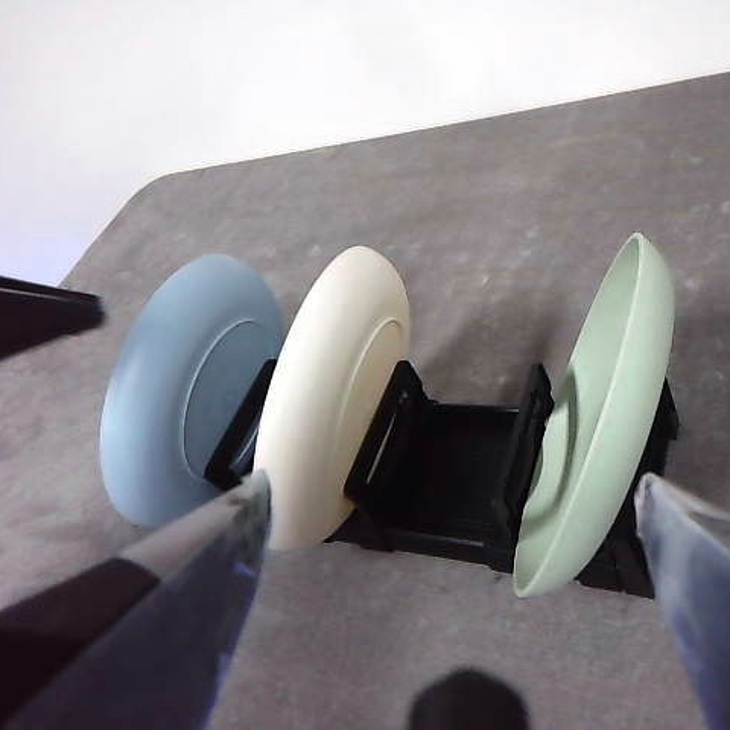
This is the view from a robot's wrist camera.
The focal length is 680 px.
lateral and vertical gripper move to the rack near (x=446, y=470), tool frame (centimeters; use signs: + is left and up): (0.7, -17.9)
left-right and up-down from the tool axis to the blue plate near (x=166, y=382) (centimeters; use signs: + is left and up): (17.8, -9.1)
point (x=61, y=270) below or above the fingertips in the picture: above
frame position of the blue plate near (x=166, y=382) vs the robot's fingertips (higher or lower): higher
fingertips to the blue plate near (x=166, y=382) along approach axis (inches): 10.8
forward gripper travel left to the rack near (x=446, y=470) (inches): 12.5
